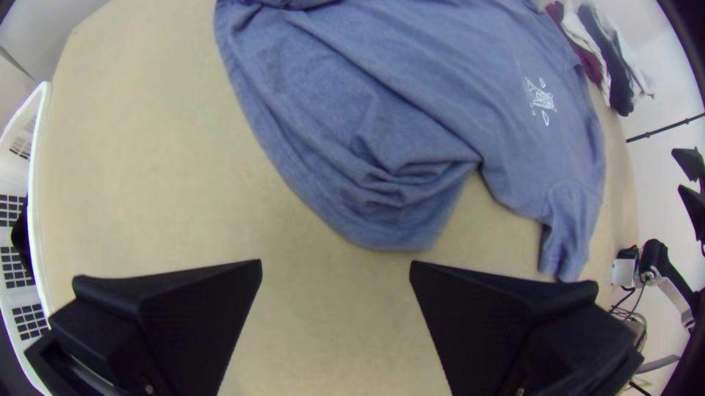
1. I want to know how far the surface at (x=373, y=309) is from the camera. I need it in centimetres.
That's 19.0 centimetres.
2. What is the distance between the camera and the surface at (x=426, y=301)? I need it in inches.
Roughly 3.6 inches from the viewpoint.
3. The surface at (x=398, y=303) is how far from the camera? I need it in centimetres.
19.2 centimetres.
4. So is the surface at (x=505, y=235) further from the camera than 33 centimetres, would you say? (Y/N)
N
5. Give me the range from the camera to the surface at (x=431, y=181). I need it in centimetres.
Somewhere near 19.4 centimetres.
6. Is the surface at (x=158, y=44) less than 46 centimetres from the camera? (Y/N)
Y
